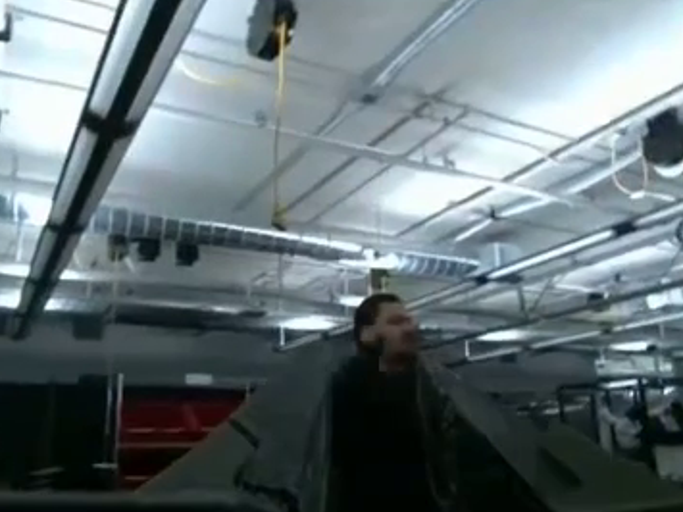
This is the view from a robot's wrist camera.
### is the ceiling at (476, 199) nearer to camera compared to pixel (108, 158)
no

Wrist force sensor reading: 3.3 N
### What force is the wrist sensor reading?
3.3 N

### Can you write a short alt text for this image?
A dark-haired person in dark clothing looks to the side in a large indoor space with lights, pipes and ducts overhead.

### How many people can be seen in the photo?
There is one person in view.

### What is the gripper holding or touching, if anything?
No gripper fingers can be clearly made out, and nothing is plainly being held.

